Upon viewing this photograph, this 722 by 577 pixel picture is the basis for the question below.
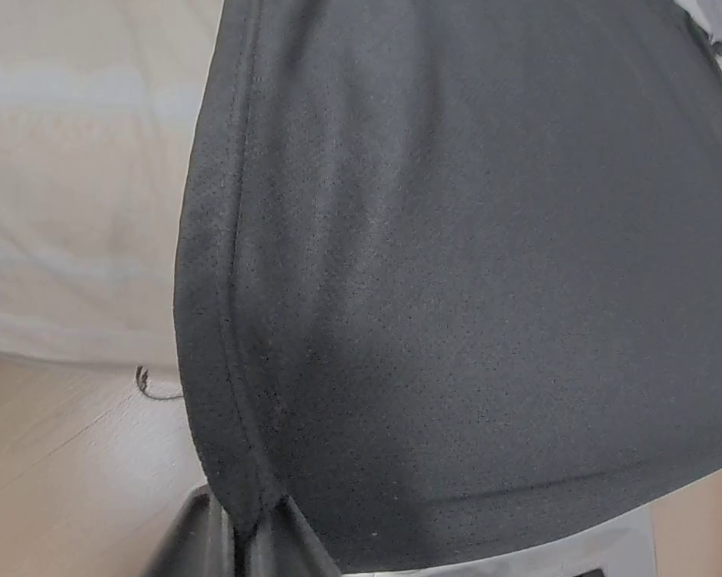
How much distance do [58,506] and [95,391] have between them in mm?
154

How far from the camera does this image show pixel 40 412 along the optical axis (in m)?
0.37

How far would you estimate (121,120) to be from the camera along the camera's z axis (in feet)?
0.35

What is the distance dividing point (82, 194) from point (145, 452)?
1.362ft

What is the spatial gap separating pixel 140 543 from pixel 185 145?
0.48m

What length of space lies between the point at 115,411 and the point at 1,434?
0.510 feet

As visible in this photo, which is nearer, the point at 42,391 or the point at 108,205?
the point at 108,205

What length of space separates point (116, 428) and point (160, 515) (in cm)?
12.1

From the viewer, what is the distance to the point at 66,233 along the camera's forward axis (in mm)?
122

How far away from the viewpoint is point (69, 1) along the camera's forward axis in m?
0.11

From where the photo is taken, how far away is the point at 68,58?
3.97 inches

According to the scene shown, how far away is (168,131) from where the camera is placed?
11.5cm

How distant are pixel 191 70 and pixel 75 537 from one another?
1.685 feet

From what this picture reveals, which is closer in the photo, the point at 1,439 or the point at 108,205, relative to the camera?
the point at 108,205

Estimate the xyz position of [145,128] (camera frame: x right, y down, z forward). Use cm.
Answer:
(-6.7, -5.4, 11.1)

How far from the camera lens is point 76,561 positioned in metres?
0.33

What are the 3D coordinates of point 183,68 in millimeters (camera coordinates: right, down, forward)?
(-58, -78, 119)

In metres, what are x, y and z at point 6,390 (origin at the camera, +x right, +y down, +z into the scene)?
(-0.432, 0.135, 0.360)

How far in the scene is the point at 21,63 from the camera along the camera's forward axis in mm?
93

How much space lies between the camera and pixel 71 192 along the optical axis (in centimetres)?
11.1
